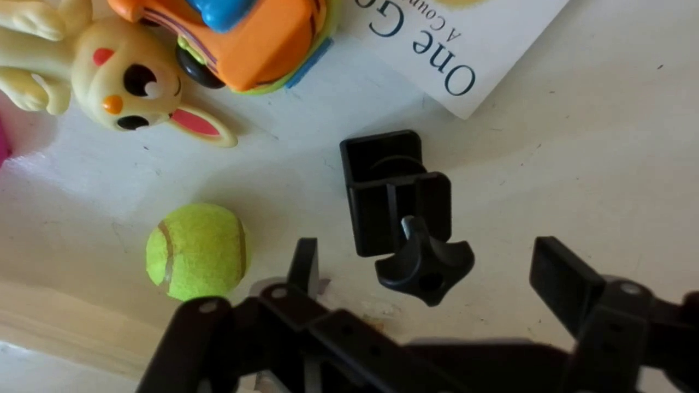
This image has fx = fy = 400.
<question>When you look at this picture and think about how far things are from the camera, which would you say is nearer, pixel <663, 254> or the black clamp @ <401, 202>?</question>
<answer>the black clamp @ <401, 202></answer>
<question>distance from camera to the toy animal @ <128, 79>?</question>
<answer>approx. 0.19 meters</answer>
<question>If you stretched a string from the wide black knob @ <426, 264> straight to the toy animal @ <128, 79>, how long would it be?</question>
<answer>approx. 0.16 meters</answer>
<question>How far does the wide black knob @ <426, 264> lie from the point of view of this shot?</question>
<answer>approx. 0.16 meters</answer>
